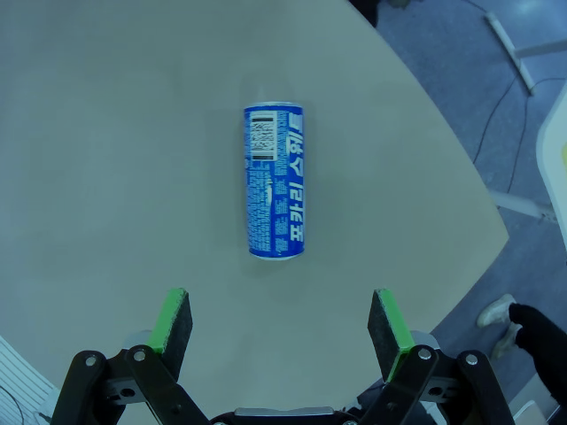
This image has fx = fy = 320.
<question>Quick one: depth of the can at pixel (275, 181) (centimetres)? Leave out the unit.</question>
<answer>25.6</answer>
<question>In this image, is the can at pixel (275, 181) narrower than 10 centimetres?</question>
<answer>Yes</answer>
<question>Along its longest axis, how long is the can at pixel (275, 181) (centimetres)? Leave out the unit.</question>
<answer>12.9</answer>
